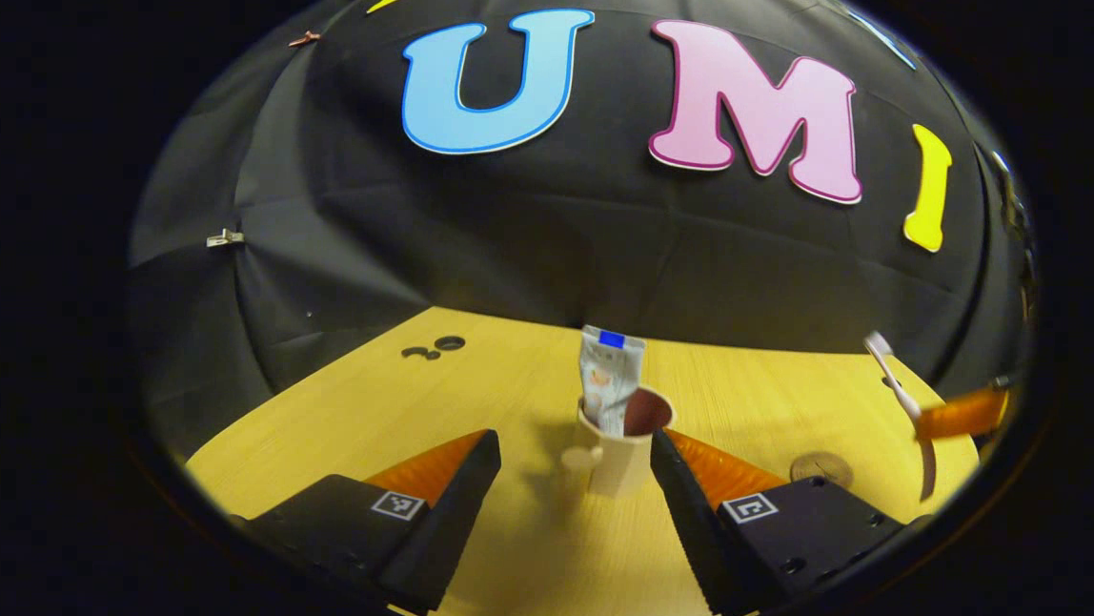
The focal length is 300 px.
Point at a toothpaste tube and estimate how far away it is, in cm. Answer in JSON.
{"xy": [612, 352], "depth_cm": 19.9}
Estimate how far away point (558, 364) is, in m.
0.431
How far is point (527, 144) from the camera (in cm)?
38.1
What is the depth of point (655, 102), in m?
0.324
